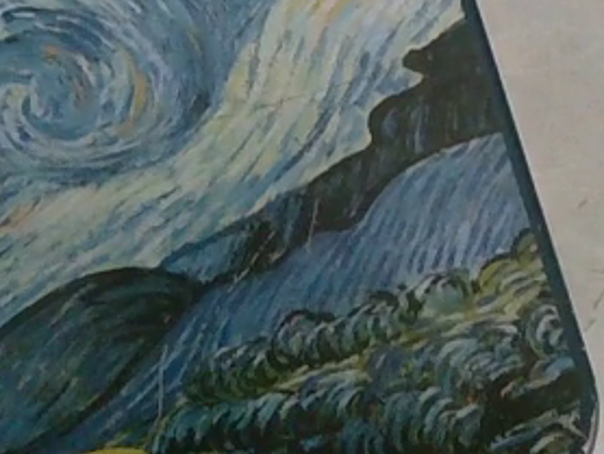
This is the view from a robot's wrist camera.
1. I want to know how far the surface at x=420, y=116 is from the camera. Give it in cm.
It's 10.7 centimeters away.
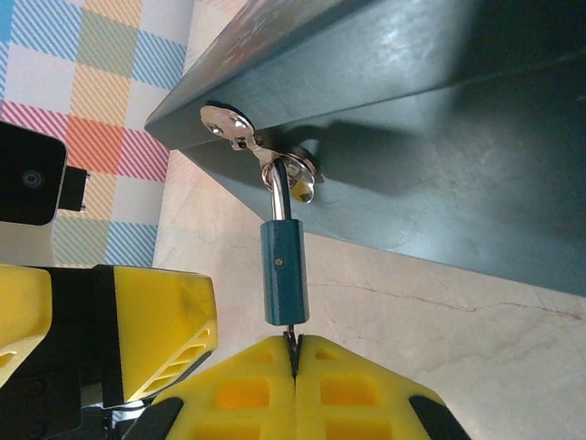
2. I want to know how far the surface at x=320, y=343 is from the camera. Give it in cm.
It's 8.5 centimeters away.
